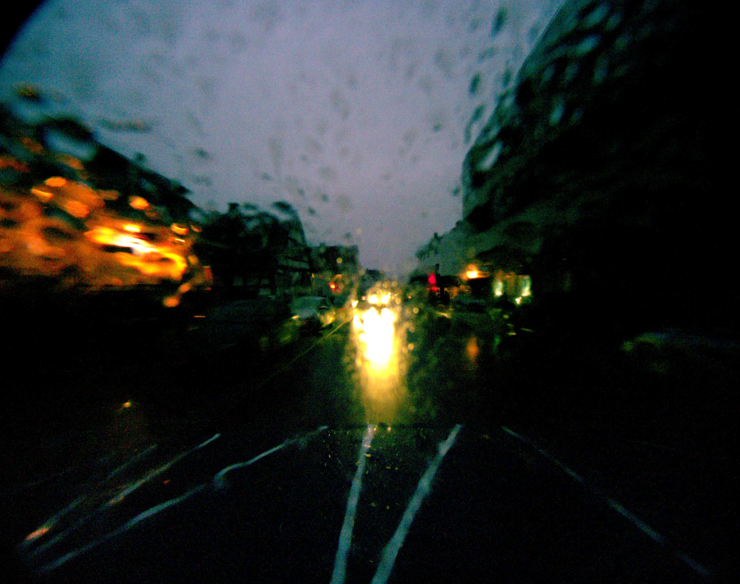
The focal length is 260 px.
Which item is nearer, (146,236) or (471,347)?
(471,347)

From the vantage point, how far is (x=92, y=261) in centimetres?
829

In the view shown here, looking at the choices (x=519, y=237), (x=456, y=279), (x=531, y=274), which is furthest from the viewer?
(x=456, y=279)

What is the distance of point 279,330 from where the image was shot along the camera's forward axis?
20.4 ft

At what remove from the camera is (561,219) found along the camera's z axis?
883 cm

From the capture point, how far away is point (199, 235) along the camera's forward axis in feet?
37.1

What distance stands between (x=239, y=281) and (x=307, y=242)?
781 cm

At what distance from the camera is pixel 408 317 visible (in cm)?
1863

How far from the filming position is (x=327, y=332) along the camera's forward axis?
11.2 meters

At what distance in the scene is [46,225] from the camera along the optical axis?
715cm

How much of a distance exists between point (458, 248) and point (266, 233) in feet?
93.6

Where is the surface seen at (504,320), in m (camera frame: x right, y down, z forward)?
(7.81, 1.52, 15.28)

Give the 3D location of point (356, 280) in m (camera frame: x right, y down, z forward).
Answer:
(-3.28, -3.03, 55.17)

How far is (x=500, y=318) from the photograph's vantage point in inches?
618

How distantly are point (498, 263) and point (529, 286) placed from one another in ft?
10.6

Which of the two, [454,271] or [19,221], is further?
[454,271]

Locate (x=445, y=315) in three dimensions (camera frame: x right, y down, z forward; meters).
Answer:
(5.33, 1.49, 18.67)

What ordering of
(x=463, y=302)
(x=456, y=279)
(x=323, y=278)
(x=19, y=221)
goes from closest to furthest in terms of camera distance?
(x=19, y=221), (x=463, y=302), (x=456, y=279), (x=323, y=278)

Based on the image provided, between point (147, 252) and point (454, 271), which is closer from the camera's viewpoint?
point (147, 252)

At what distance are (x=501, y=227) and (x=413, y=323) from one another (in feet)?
22.0

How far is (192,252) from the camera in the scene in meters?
12.6

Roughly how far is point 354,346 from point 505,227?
983 cm

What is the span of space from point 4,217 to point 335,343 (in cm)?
892
